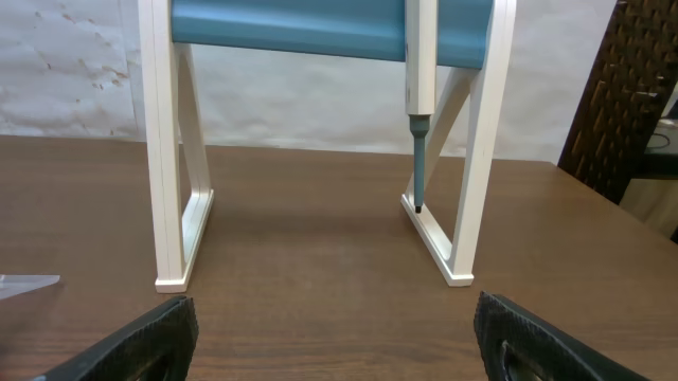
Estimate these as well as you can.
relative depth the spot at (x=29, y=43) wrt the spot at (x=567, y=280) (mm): 112
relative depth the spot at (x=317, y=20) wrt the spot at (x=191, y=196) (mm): -157
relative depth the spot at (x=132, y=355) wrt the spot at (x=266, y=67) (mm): -500
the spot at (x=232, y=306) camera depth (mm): 316
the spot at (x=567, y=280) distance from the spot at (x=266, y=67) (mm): 519
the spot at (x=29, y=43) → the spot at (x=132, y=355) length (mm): 650
